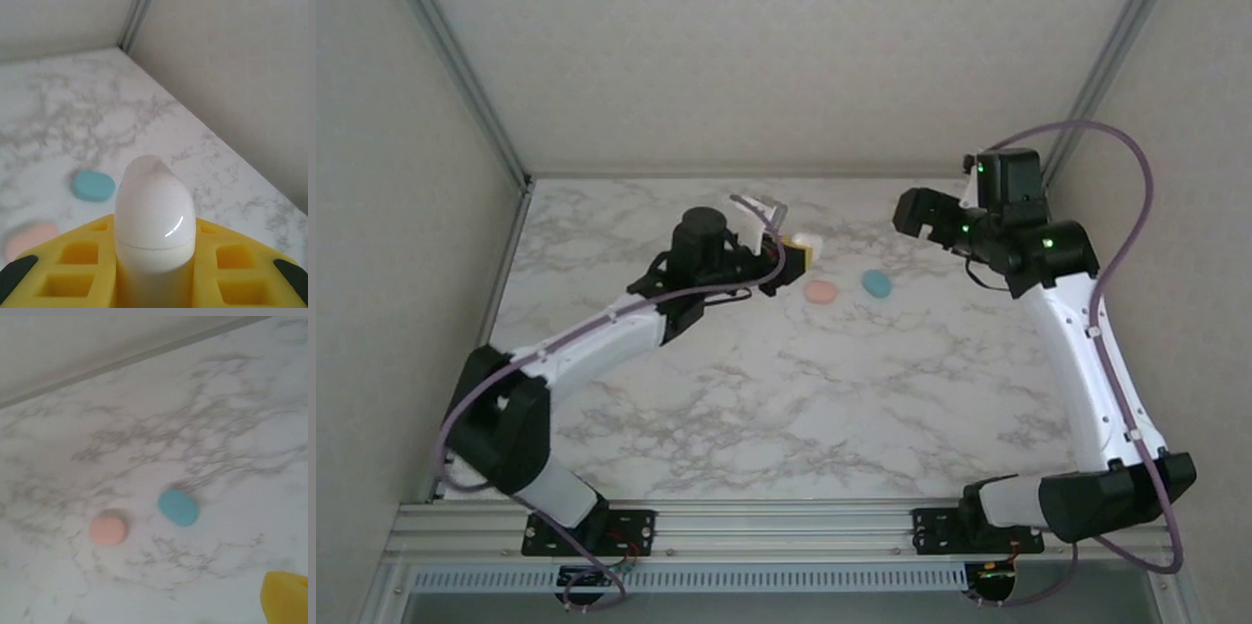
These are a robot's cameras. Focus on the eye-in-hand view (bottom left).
Right or left: which way to slide the gripper toward the pink earbud at <108, 530>?
Options: left | right
left
Would the hand remain short of the teal earbud at <179, 507> following a 100 mm forward move along its axis?
Options: Yes | No
Yes
How far away along the pointing direction is the pink earbud at <108, 530> from the gripper fingertips?
Options: 274 mm | 419 mm
274 mm
